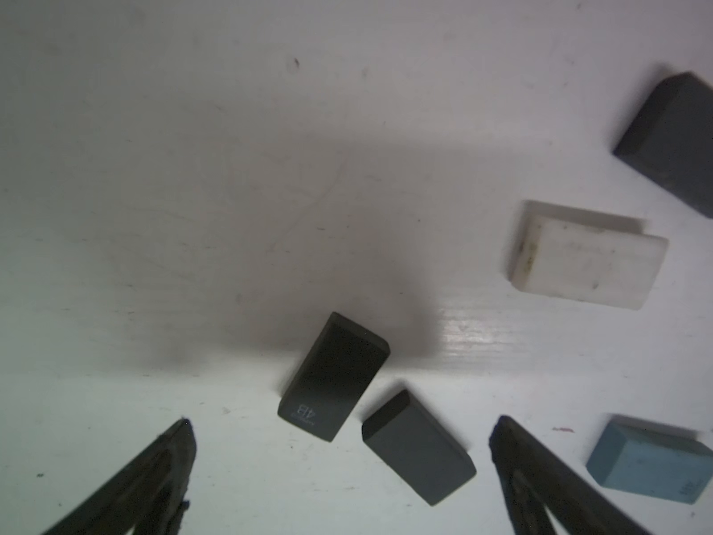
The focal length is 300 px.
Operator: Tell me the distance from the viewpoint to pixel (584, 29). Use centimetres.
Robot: 9.1 cm
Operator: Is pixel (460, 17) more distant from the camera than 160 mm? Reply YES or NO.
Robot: NO
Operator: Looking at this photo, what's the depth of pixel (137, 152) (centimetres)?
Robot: 9.5 cm
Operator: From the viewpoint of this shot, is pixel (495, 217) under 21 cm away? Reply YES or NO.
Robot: YES
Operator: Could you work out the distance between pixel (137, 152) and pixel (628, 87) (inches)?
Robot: 6.2 in
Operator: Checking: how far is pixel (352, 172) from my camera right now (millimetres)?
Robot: 100 mm
